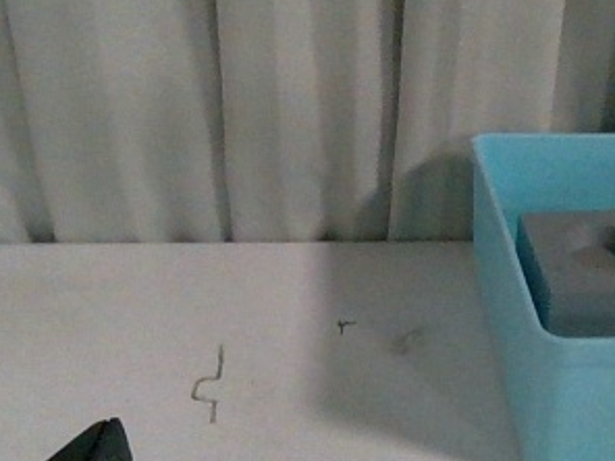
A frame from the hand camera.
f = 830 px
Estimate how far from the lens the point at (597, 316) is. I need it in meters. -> 0.437 m
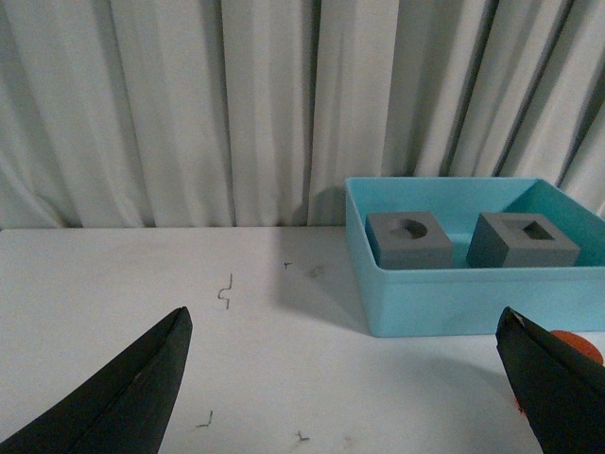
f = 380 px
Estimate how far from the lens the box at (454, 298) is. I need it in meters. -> 0.403 m
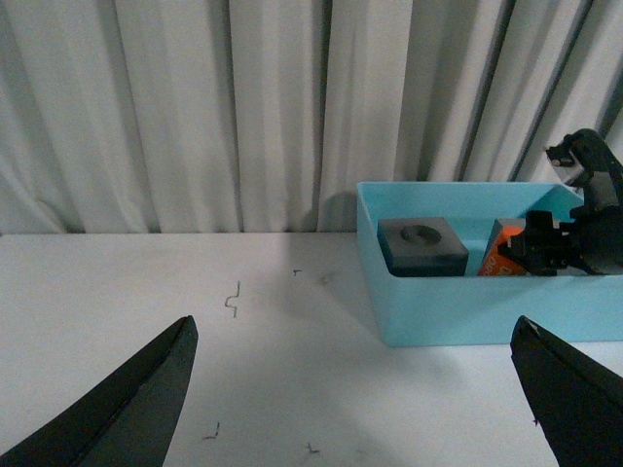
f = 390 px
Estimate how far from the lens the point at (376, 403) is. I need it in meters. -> 0.377 m
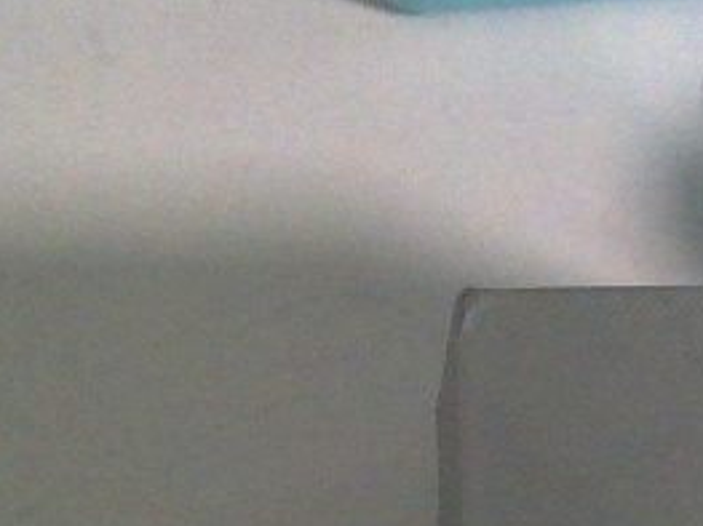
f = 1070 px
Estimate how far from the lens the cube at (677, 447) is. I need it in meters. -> 0.094 m
